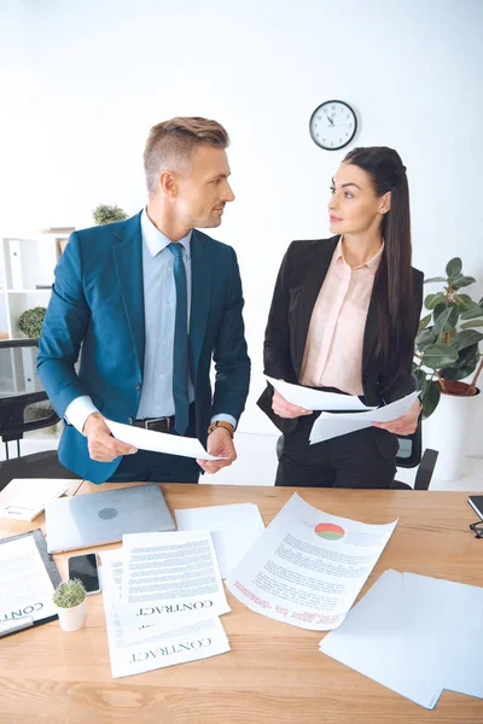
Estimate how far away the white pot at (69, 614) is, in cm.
84.9
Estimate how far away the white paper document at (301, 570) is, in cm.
100.9
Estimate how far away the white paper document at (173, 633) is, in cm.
82.7
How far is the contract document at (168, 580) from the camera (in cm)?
97.0
